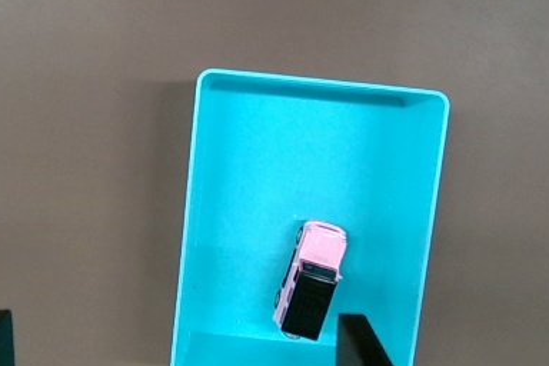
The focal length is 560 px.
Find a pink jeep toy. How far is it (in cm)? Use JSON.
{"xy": [313, 273], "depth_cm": 58.9}
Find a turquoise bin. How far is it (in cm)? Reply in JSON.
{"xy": [290, 150], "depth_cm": 62.8}
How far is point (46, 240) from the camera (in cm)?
63.9
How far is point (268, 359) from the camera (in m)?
0.61
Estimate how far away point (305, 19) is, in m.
0.61
